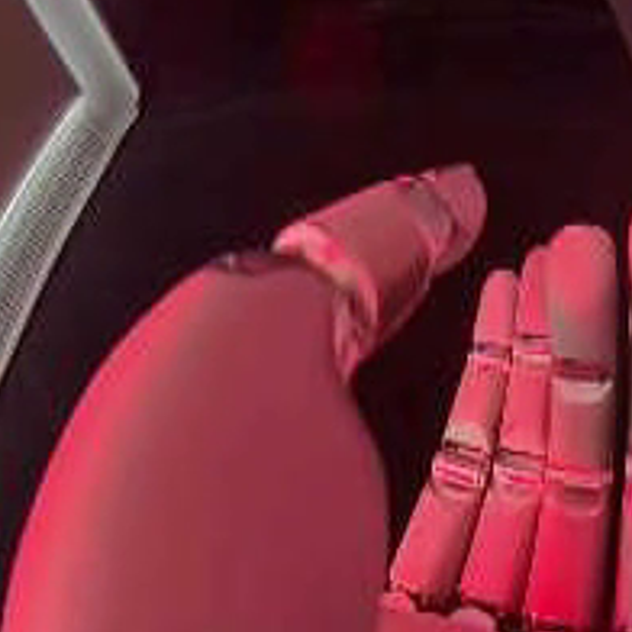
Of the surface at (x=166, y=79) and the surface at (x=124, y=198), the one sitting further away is the surface at (x=166, y=79).
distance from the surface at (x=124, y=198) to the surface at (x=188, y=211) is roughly 38 cm
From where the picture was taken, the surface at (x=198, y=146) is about 130 cm away.
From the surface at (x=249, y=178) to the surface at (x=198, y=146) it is 31 cm.
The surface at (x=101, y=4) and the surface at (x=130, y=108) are 39 cm apart.
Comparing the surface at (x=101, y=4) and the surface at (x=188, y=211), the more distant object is the surface at (x=101, y=4).
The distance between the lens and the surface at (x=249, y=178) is 110 cm.
